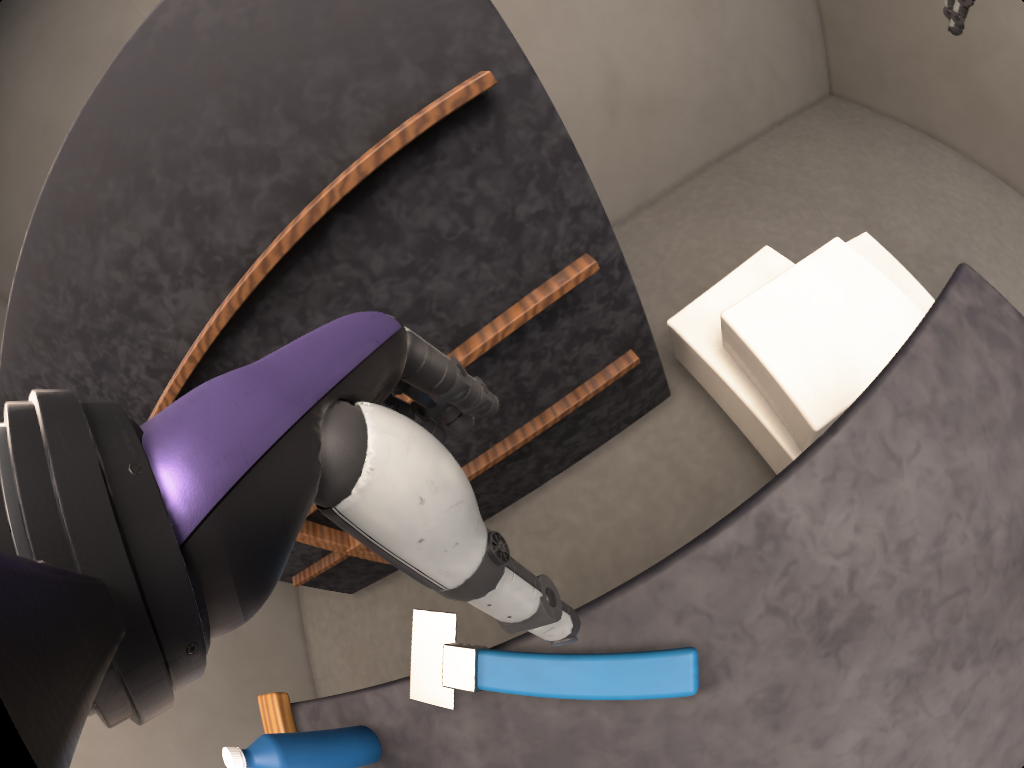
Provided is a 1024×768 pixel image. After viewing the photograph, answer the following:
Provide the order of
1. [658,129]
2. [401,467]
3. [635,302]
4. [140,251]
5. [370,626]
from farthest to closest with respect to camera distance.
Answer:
[658,129], [370,626], [635,302], [140,251], [401,467]

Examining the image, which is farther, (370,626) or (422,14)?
(370,626)

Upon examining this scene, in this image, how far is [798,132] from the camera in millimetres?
1492

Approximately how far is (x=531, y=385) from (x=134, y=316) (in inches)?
34.25

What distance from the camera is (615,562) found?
3.507 feet

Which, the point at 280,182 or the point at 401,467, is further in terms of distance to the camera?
the point at 280,182

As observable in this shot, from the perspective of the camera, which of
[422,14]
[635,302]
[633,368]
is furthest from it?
[633,368]

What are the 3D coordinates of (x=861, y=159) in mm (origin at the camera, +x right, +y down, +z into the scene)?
(1876, -1205, 1195)

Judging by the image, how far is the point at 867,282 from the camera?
682 millimetres

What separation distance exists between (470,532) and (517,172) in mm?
580

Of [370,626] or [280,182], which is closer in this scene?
[280,182]

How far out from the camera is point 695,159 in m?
1.66

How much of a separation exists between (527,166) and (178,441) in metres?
0.62

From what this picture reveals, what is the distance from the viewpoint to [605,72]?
1.22m

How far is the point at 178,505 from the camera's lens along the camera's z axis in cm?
6.0

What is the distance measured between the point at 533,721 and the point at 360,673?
57.68 inches

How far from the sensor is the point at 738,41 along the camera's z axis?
118.0cm

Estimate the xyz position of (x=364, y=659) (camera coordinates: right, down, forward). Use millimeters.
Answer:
(-634, 1184, 1274)

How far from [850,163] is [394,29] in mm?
2245

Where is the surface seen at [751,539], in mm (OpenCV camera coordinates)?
(231, 150, 301)

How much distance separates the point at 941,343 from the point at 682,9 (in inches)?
73.23

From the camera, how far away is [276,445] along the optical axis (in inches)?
3.54

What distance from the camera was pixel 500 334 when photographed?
73.4 cm
